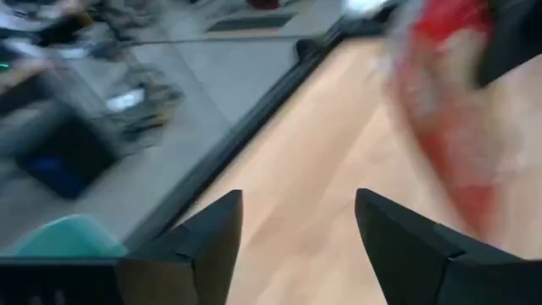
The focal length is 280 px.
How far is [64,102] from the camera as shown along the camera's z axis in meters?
2.08

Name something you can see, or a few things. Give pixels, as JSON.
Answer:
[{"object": "bag", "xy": [445, 127]}]

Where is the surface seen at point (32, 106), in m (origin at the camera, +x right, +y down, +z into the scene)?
(-1.880, -0.382, 2.118)

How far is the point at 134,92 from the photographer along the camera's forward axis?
293.2cm

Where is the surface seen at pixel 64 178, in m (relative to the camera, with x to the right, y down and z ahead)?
(-1.552, 0.172, 2.020)

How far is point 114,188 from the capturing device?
2.06 meters

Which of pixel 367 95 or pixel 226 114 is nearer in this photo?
pixel 367 95

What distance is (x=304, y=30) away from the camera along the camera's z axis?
298.9 centimetres

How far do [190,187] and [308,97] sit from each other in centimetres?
25.5

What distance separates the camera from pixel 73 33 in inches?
89.70

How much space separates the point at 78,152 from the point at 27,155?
291 millimetres

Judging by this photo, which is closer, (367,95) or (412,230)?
(412,230)

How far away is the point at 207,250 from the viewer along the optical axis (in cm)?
6.7

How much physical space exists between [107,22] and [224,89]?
4.322 feet

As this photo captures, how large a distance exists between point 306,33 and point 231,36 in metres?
1.18

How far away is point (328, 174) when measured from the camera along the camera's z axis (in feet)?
1.15

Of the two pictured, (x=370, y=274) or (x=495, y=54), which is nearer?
(x=495, y=54)

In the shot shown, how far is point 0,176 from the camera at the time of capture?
2259 millimetres
